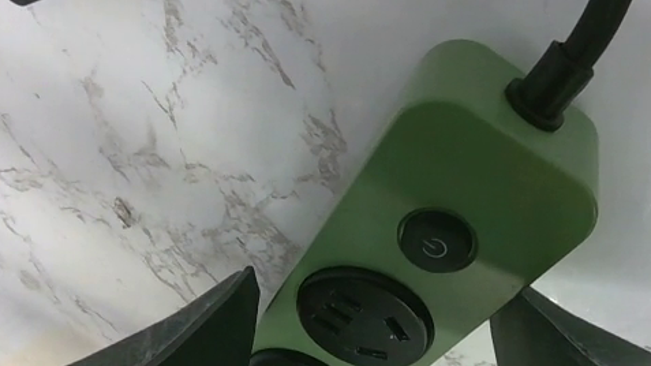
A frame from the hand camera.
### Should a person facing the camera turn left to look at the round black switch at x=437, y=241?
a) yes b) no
a

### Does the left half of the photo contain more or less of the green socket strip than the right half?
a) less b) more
a

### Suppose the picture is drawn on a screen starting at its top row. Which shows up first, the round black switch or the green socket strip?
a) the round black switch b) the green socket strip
b

